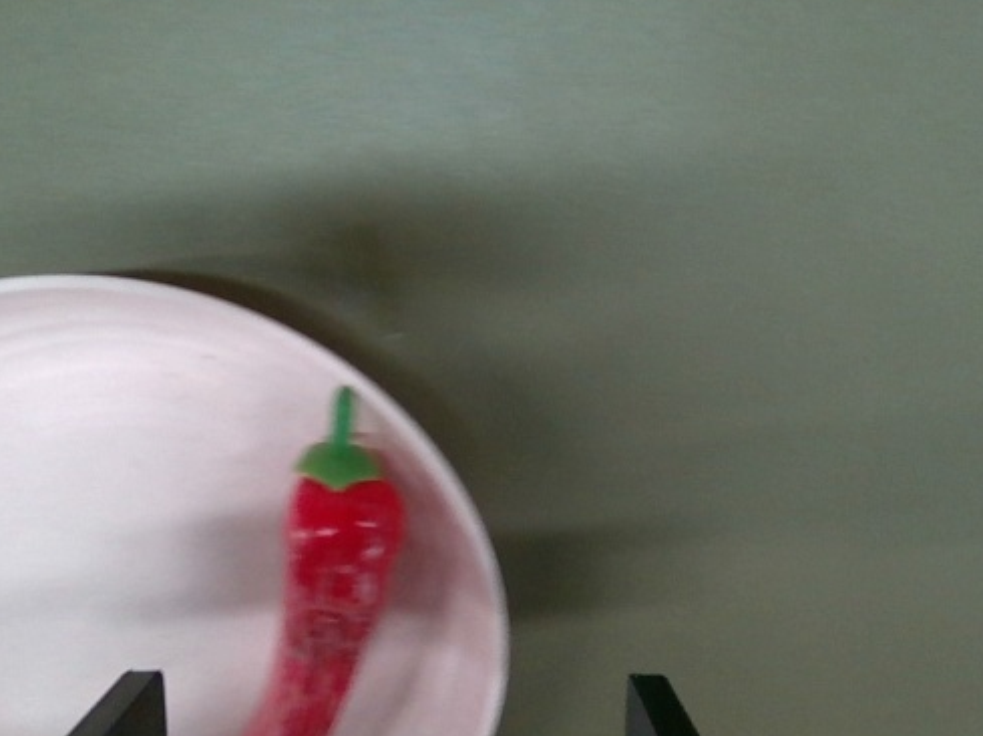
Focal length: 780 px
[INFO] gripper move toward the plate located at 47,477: Left by 95 mm, up by 38 mm and forward by 41 mm.
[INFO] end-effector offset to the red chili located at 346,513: Left by 14 mm, up by 32 mm and forward by 27 mm.
